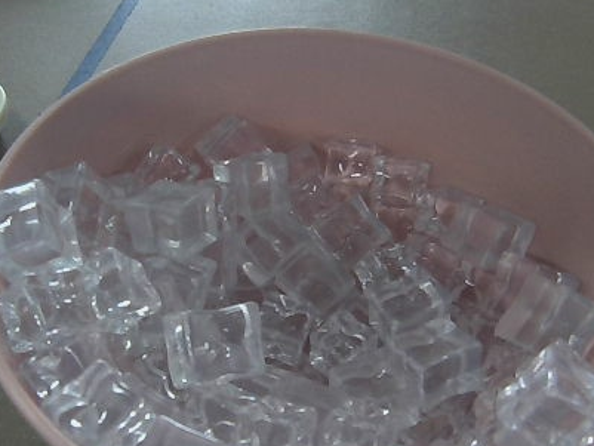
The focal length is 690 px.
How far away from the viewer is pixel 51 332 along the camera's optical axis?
0.583 ft

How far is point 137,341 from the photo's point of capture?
0.198 meters

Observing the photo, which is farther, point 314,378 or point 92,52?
point 92,52

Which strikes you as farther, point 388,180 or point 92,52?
point 92,52

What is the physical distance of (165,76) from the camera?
0.259 meters

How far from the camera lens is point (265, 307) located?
25.0 cm

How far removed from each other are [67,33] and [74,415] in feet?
1.112

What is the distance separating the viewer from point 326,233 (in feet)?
0.863

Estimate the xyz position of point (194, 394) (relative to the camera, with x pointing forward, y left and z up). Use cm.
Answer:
(19.5, 2.9, -5.0)

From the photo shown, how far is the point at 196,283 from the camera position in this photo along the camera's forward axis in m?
0.231

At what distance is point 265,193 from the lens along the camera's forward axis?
0.261 metres

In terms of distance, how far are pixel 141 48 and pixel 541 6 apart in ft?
0.908

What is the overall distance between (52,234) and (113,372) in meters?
0.046

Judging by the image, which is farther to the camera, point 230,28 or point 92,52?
point 230,28

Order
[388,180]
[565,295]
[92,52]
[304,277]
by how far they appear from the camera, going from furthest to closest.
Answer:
[92,52], [388,180], [304,277], [565,295]

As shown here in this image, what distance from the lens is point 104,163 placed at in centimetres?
24.7

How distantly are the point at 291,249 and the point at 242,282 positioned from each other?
2.2 cm

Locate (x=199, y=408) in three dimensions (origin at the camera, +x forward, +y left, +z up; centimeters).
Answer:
(19.2, 2.8, -5.3)

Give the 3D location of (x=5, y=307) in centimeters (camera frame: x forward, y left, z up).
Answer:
(17.6, 7.6, -2.2)

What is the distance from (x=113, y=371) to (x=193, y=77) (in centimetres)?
13.2

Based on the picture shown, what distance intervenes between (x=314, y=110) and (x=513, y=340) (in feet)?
0.392

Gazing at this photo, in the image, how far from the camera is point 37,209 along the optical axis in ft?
0.616

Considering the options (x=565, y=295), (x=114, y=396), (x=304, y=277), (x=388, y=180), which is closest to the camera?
(x=114, y=396)
